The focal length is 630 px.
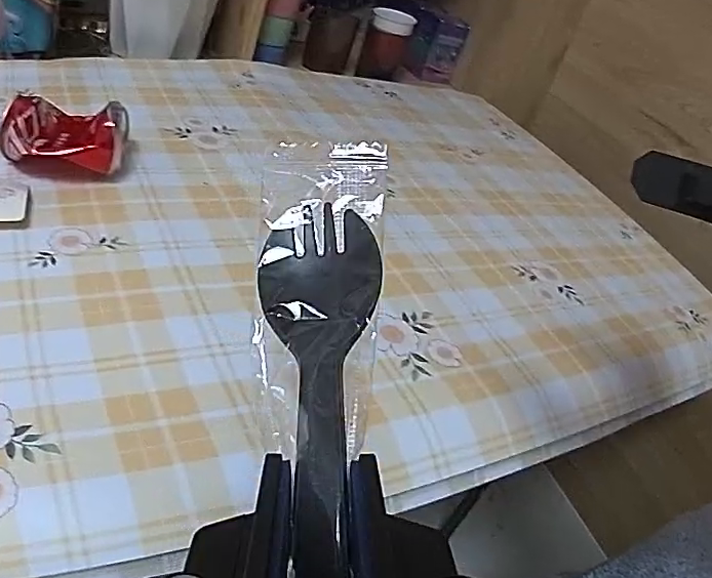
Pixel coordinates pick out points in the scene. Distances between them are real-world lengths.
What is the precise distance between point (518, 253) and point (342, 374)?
0.486 m

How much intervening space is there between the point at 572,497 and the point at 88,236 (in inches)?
37.08

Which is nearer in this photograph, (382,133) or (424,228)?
(424,228)

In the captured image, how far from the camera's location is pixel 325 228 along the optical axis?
0.151m

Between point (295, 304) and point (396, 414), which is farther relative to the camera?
point (396, 414)

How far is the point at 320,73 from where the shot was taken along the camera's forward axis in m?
0.914

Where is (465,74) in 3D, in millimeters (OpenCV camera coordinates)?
(191, -370, 1036)

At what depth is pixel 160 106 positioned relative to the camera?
2.006 ft

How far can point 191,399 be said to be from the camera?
0.335 metres

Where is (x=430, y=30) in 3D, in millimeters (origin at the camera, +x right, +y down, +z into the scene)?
(129, -436, 998)

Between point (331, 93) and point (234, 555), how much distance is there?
0.749 meters

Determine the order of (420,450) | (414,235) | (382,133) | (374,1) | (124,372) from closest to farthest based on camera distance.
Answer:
(124,372) → (420,450) → (414,235) → (382,133) → (374,1)

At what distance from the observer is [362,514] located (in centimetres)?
9.9

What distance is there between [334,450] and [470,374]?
317 mm

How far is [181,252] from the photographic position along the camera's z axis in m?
0.433

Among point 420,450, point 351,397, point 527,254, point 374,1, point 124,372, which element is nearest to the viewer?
point 351,397

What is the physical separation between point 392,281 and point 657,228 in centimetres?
58.0

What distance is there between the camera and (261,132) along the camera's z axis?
0.624 metres

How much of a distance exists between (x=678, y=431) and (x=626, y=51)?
1.939 ft

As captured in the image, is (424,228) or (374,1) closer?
(424,228)

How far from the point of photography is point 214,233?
46.3cm

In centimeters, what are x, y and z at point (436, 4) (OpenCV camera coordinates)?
(15.2, -52.0, 106.8)

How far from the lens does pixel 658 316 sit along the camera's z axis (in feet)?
1.945
